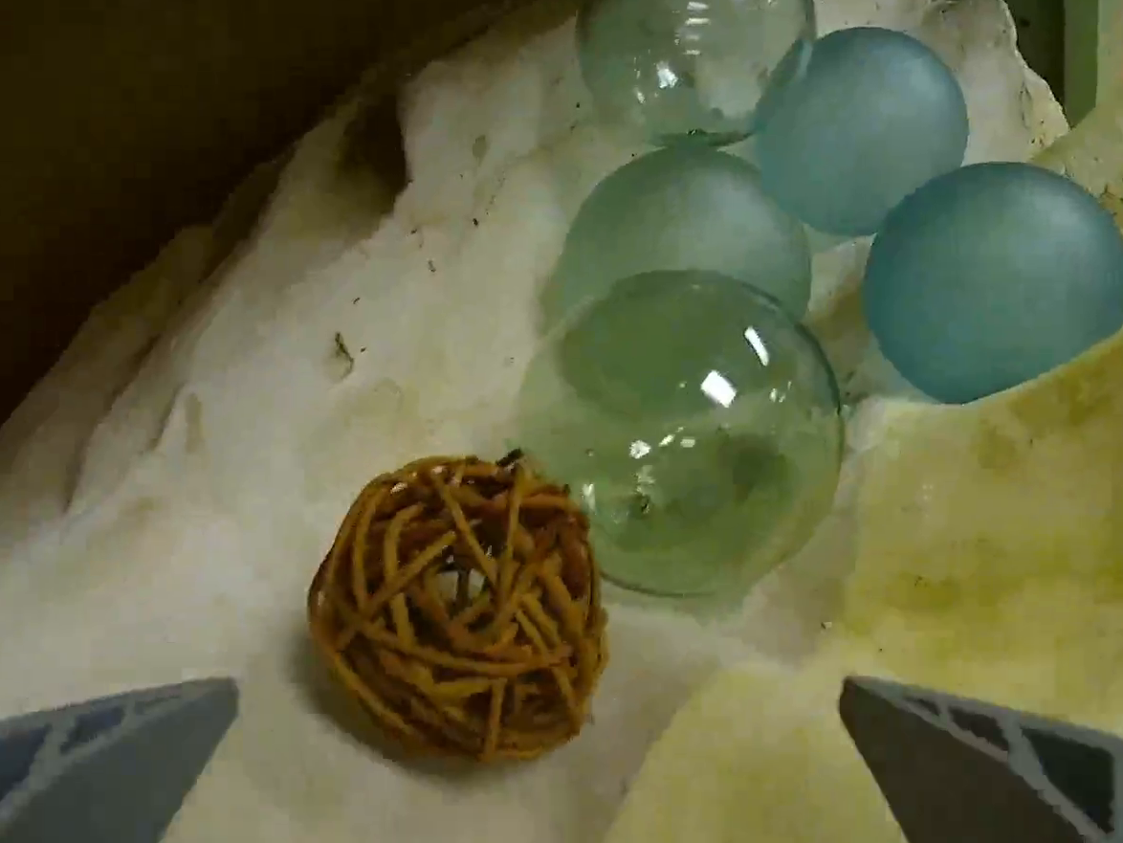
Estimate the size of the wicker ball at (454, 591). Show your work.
Physical span ≈ 7.5 cm
Endpoints: (446, 457), (466, 758)
Span in pixels = √((466 - 446)² + (758 - 457)²) = 302 px
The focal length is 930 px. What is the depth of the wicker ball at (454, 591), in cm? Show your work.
Distance = focal length × physical span / span in pixels = 930 × 7.5 / 302 = 23.1 cm
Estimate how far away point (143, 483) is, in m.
0.27
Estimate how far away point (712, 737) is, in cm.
21.1
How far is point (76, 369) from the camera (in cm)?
30.5
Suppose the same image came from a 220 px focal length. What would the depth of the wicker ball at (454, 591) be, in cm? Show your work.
Distance = focal length × physical span / span in pixels = 220 × 7.5 / 302 = 5.5 cm
